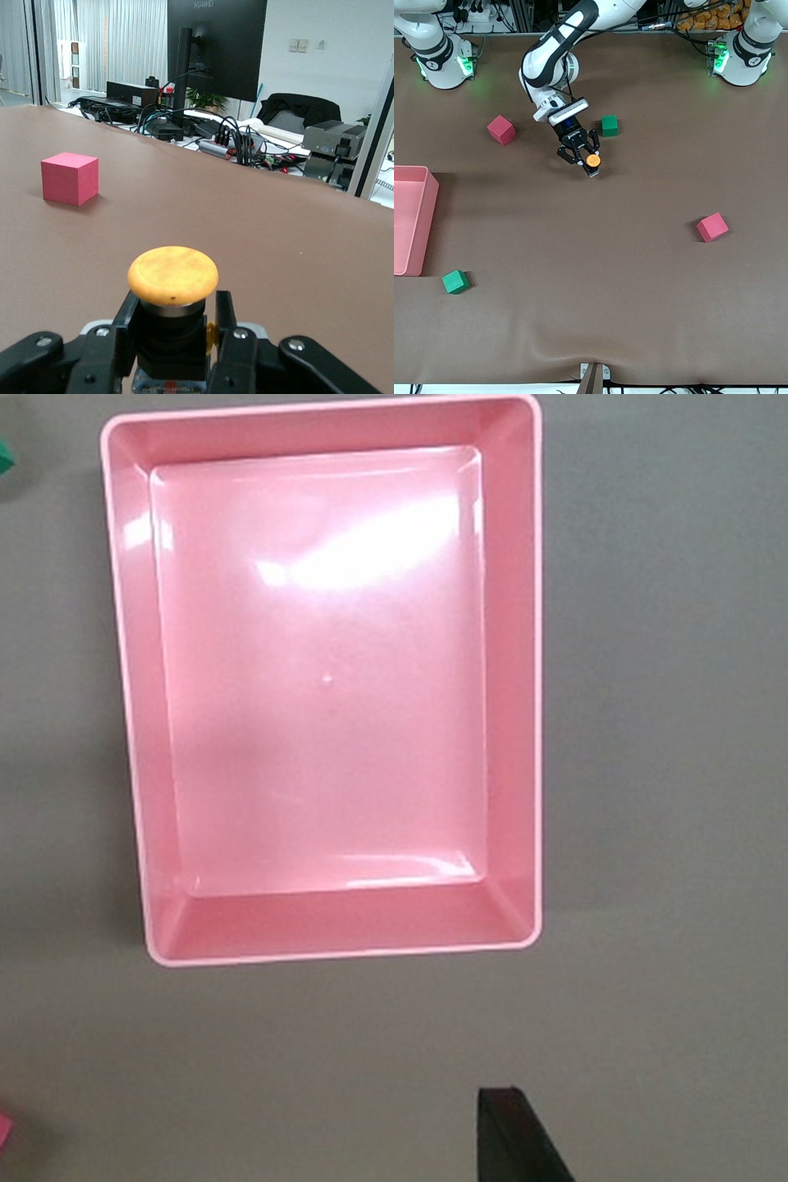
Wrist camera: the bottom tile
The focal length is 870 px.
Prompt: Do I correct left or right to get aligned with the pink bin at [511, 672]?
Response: right

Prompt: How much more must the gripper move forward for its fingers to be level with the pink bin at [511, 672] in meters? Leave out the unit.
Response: 0.391

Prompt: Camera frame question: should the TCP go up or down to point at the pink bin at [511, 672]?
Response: up

